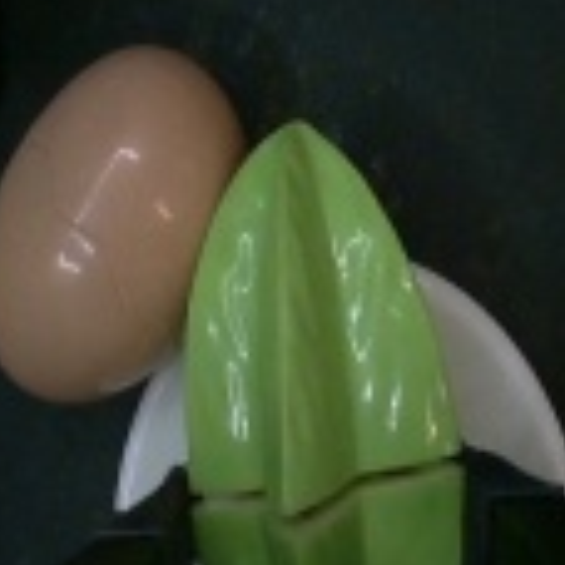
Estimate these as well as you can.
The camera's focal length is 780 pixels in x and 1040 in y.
Distance from camera: which is greater, the tan egg at <111, 220> or the surface at <508, 106>?
The surface at <508, 106>.

What's the spatial distance between the tan egg at <111, 220> and the surface at <423, 210>?
69 mm.

Estimate the distance between the camera and the surface at <61, 270>.
146 mm.

What's the distance to the surface at <205, 121> from the camera position?
154 mm.

